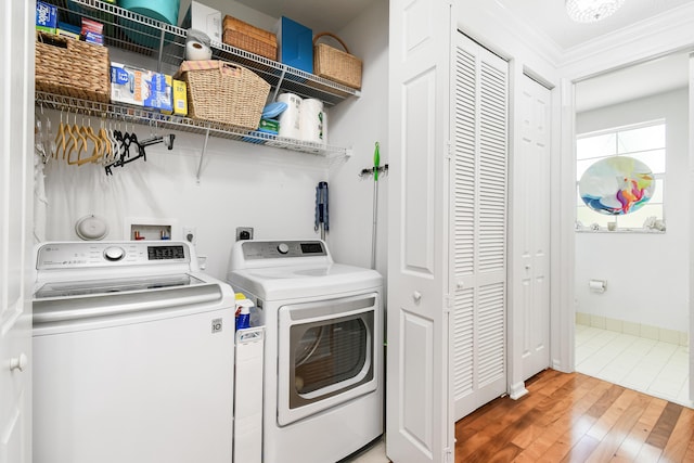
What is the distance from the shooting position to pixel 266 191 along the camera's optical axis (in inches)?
87.9

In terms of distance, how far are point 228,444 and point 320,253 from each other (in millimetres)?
1170

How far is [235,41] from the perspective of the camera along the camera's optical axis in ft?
5.74

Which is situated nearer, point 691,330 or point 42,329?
point 42,329

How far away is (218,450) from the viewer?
123cm

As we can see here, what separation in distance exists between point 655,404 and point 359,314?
2079 millimetres

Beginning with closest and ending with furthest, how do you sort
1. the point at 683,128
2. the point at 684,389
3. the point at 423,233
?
1. the point at 423,233
2. the point at 684,389
3. the point at 683,128

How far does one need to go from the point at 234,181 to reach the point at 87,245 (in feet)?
2.89

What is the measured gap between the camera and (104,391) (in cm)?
100

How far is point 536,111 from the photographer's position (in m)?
2.43

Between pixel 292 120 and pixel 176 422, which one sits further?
pixel 292 120

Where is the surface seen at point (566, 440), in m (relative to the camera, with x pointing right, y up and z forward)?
(1.18, -1.12, 1.75)

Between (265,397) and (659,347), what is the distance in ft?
12.5

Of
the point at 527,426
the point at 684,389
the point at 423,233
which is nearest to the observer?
the point at 423,233

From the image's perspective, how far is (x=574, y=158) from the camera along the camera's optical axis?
8.25 feet

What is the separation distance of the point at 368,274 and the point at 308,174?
1.04 meters

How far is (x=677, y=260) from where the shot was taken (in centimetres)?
321

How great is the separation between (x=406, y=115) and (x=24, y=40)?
132 cm

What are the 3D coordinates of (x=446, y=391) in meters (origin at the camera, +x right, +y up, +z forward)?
(0.41, -0.67, 1.36)

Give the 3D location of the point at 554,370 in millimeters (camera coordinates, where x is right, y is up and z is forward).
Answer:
(1643, -1098, 2582)

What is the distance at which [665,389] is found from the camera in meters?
2.28

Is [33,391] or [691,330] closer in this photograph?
[33,391]

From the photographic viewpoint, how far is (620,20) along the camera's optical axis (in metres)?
2.14
